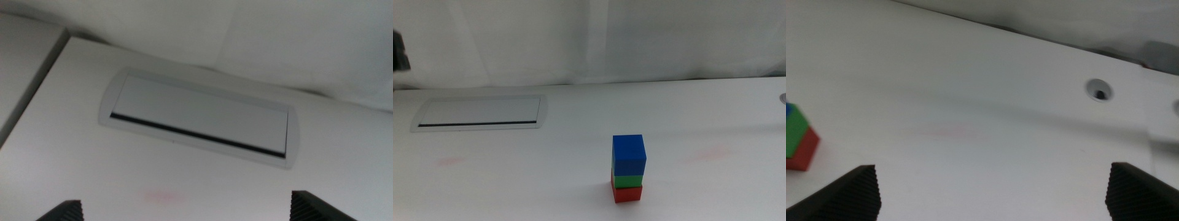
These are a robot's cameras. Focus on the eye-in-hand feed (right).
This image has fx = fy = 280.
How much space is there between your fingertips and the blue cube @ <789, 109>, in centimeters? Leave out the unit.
30.5
